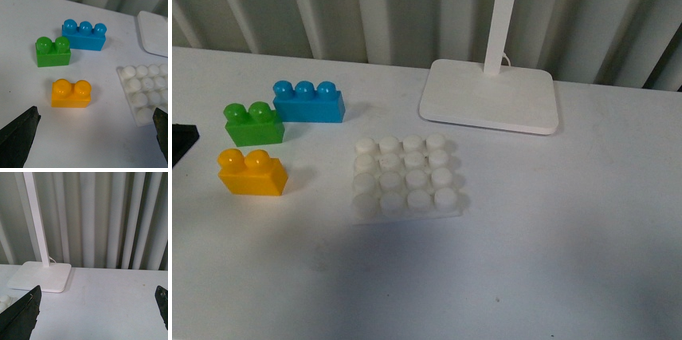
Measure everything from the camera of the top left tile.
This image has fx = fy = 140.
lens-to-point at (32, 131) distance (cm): 9
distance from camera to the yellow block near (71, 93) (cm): 22
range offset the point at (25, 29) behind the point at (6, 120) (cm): 10
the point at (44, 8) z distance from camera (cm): 37
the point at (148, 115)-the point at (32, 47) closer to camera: point at (148, 115)
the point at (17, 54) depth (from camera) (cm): 28
